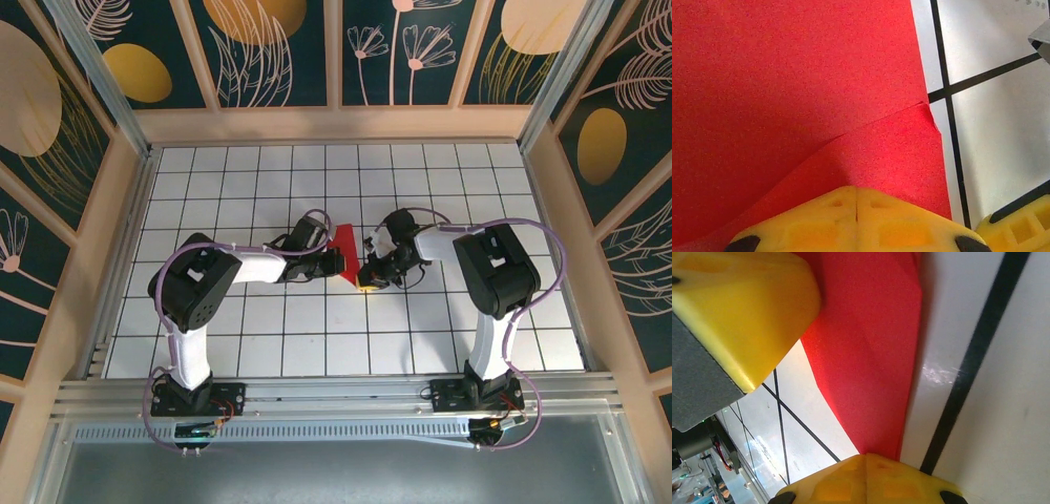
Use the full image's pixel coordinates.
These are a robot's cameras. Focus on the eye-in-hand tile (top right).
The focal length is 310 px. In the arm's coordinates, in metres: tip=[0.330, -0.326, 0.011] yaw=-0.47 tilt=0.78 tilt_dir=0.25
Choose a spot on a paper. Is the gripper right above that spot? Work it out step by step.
Paper: at (755, 41)
Where the gripper would land: (848, 201)
Gap right in the picture ≈ -0.030 m
Gap up in the picture ≈ 0.046 m
Picture right, in the arm's axes = (cos(yaw), sin(yaw)) = (cos(-0.47), sin(-0.47)) = (0.892, -0.453)
Picture up, in the arm's axes = (-sin(yaw), cos(yaw)) = (0.453, 0.892)
Move = gap right · picture right + gap up · picture up = -0.030 · (0.892, -0.453) + 0.046 · (0.453, 0.892) = (-0.006, 0.055) m
Target = tip + move = (0.330, -0.326) + (-0.006, 0.055) = (0.324, -0.271) m
Length of the move = √((-0.006)² + 0.055²) = 0.055 m
Lined up (within 0.02 m)? 0.055 ≥ 0.02, so no
